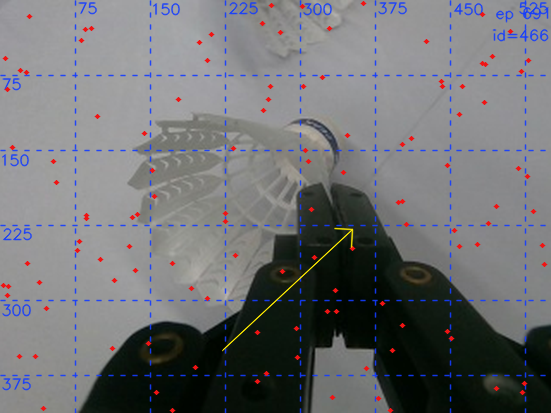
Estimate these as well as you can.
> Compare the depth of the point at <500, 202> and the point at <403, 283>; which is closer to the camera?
point at <403, 283>
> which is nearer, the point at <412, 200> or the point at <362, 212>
point at <362, 212>
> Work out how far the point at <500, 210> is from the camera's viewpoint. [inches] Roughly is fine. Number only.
6
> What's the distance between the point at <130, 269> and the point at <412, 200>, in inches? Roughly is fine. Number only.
5
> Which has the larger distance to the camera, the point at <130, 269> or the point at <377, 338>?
point at <130, 269>
